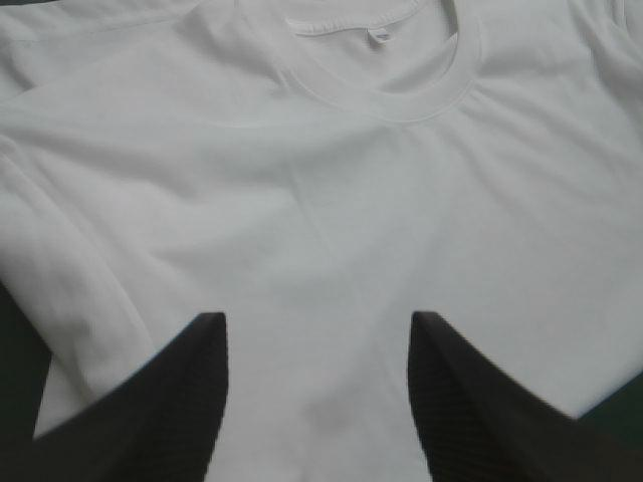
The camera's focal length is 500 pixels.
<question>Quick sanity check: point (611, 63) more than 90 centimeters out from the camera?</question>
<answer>No</answer>
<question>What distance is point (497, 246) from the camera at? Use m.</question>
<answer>Approximately 0.328 meters</answer>
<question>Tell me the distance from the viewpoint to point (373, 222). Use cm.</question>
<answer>Approximately 30.5 centimeters</answer>
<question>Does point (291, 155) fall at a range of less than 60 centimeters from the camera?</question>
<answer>Yes</answer>
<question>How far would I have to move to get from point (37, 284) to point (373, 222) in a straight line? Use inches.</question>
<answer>Approximately 7.1 inches</answer>
